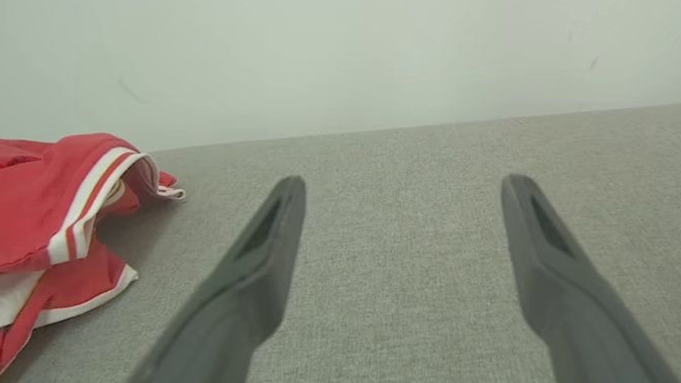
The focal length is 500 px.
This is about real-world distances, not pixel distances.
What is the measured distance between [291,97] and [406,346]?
0.464 m

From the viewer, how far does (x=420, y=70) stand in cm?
61.4

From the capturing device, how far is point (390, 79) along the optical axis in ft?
2.050

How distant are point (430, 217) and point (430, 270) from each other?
52 mm

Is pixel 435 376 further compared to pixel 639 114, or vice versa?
pixel 639 114

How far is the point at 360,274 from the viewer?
0.292 metres

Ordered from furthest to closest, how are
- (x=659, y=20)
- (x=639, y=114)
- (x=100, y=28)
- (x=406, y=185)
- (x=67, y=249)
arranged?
(x=100, y=28), (x=659, y=20), (x=639, y=114), (x=406, y=185), (x=67, y=249)

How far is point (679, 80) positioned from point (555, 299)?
0.664m

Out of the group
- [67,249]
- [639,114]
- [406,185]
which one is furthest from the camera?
[639,114]

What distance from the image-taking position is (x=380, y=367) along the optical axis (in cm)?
23.7

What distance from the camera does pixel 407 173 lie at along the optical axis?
38.1cm

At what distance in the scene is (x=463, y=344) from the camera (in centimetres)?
23.7

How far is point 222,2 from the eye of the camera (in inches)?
23.67

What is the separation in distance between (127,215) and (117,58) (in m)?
0.328

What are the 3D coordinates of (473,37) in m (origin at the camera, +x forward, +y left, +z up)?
(0.588, -0.165, 0.191)

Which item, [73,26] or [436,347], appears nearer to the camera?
[436,347]

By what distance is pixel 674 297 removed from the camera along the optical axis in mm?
232

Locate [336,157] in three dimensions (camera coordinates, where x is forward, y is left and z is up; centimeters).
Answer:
(43.2, 0.3, 3.0)

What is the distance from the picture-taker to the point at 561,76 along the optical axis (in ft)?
1.963

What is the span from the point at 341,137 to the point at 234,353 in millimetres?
400

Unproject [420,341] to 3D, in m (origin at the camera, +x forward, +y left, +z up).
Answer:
(0.243, -0.040, -0.075)

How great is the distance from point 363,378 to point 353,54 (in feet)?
1.514

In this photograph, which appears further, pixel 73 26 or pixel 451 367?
pixel 73 26
